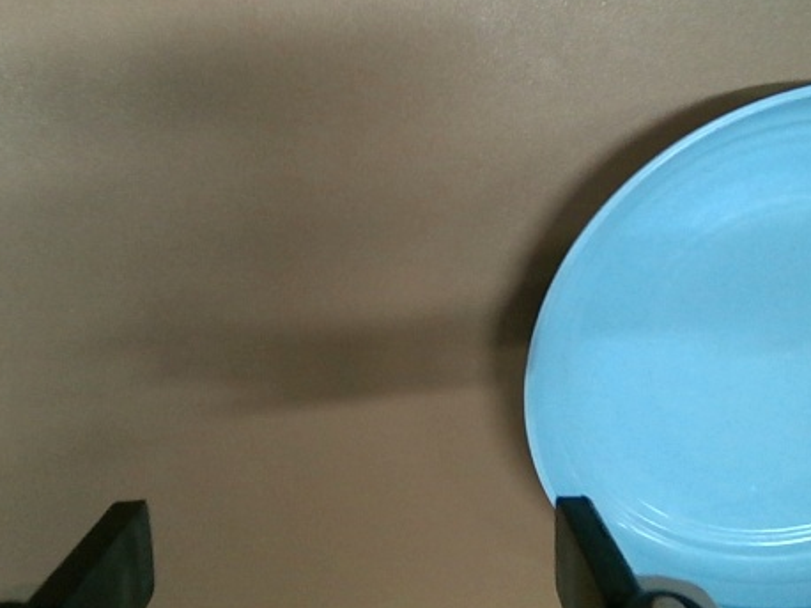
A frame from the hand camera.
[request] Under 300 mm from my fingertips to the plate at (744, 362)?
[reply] Yes.
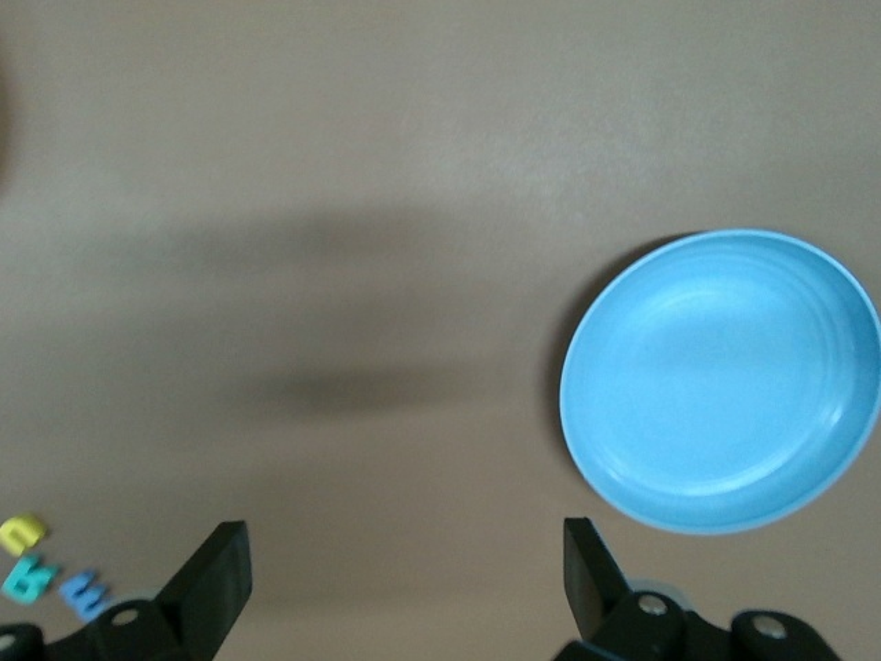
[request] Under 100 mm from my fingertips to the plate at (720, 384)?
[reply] No.
